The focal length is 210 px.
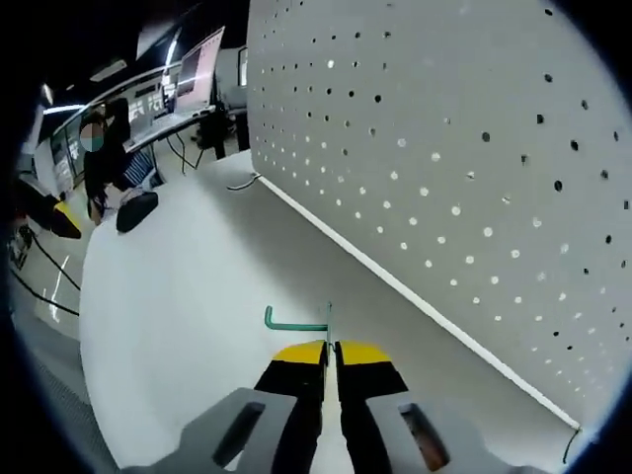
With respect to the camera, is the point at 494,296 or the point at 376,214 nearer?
the point at 494,296

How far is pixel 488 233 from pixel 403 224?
2.68 inches

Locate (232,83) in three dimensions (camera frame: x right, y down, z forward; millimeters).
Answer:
(-1888, -3129, 2888)

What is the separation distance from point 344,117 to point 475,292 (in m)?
0.173

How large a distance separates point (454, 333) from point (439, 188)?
133 mm

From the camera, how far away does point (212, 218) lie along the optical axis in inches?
10.15

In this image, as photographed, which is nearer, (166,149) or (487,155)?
(487,155)

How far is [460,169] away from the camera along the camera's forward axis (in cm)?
10.1

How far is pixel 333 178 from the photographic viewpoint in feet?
0.637

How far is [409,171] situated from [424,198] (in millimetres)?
22

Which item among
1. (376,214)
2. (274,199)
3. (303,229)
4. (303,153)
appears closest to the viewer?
(376,214)

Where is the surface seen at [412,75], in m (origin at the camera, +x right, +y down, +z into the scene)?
(0.052, -0.103, 0.090)

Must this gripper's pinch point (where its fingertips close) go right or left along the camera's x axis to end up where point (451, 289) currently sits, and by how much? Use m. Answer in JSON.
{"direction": "right", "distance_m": 0.088}

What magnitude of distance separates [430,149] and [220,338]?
0.212m

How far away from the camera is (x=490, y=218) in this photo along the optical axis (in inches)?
3.87

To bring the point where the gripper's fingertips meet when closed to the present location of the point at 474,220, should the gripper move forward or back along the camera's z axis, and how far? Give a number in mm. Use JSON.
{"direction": "back", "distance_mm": 20}

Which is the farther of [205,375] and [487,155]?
[205,375]

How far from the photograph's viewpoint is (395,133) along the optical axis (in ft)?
0.406

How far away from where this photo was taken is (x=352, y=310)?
176 mm

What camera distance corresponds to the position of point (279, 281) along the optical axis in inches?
7.65

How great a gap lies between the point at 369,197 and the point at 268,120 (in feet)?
0.588

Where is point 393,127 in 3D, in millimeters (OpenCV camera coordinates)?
(44, -78, 122)

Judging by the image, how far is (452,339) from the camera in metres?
0.153

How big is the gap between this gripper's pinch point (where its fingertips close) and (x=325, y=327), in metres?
0.041

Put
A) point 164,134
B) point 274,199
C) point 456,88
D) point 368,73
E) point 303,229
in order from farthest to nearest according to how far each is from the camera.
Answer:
point 164,134, point 274,199, point 303,229, point 368,73, point 456,88

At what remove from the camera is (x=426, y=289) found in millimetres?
166

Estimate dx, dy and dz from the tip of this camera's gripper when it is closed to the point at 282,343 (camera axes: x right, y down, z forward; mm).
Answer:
(-48, 26, 23)
